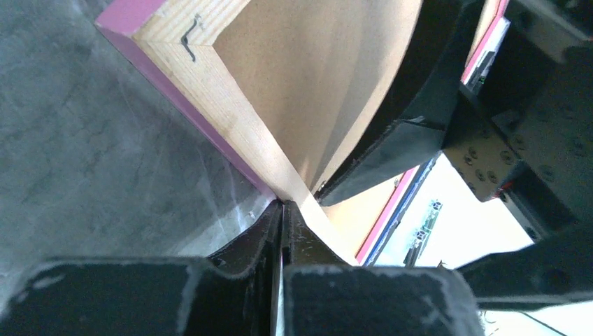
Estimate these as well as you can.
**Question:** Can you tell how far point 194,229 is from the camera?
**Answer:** About 5.2 inches from the camera.

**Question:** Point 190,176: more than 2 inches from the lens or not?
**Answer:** yes

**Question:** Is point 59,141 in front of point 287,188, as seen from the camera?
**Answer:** yes

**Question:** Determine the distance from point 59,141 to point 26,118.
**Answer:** 0.3 inches or so.

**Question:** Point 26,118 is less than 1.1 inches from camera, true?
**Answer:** no

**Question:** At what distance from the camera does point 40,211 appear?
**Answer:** 3.2 inches.

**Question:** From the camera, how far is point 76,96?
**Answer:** That's 3.0 inches.

